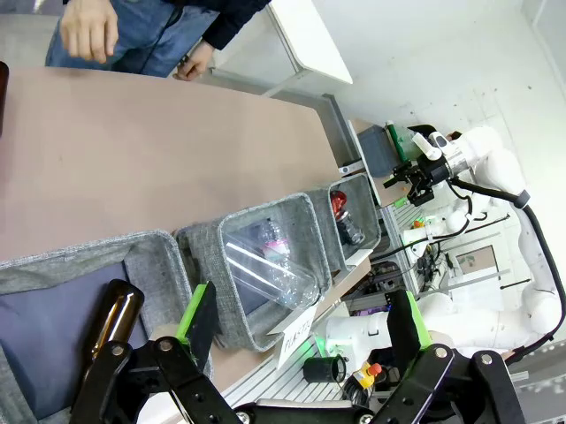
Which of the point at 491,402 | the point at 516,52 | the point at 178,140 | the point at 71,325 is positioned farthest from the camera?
the point at 516,52

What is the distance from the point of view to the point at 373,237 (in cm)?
109.8

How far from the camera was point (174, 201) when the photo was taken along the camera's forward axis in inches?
22.48

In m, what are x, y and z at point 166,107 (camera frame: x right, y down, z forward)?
(-0.271, -0.268, 0.636)

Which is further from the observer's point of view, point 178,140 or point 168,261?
point 178,140

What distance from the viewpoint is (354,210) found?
109.3 centimetres

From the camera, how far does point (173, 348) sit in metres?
0.095

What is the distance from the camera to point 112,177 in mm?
485

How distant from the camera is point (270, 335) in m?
0.585

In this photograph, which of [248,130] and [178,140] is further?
[248,130]

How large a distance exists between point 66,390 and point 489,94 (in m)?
3.378

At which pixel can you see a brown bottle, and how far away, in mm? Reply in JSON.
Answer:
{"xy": [109, 327], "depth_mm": 383}

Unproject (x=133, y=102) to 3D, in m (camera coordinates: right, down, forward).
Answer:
(-0.320, -0.258, 0.569)

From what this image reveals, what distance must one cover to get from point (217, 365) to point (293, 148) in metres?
0.693

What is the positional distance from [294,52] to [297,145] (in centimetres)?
52.0

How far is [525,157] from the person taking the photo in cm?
234.0

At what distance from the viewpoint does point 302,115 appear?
1152mm

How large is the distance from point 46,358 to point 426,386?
17.51 inches
